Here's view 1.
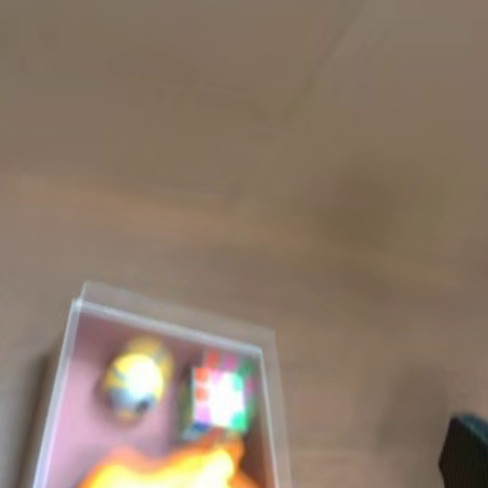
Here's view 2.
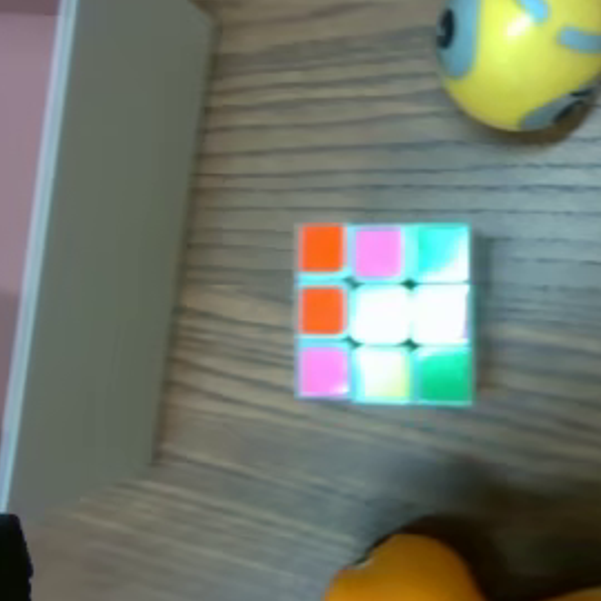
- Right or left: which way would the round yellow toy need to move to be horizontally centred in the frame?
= left
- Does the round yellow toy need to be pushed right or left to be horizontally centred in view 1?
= right
